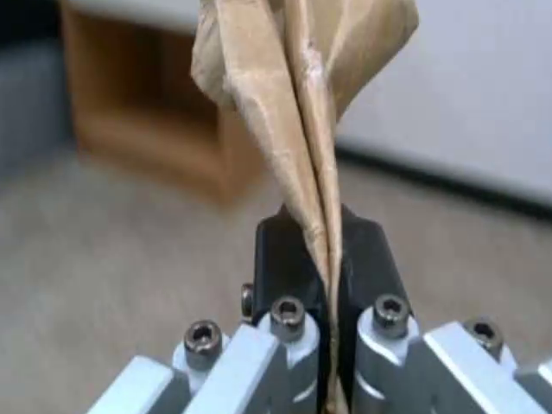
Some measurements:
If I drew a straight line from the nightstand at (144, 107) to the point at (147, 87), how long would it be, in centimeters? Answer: It comes to 6.9 centimeters.
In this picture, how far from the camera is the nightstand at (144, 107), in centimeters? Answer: It's roughly 108.4 centimeters from the lens.
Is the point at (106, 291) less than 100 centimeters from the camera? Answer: yes
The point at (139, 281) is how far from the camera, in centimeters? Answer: Somewhere near 70.0 centimeters.
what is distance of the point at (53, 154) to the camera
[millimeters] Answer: Its depth is about 983 millimeters.
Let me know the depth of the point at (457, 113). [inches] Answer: Close to 37.2 inches.
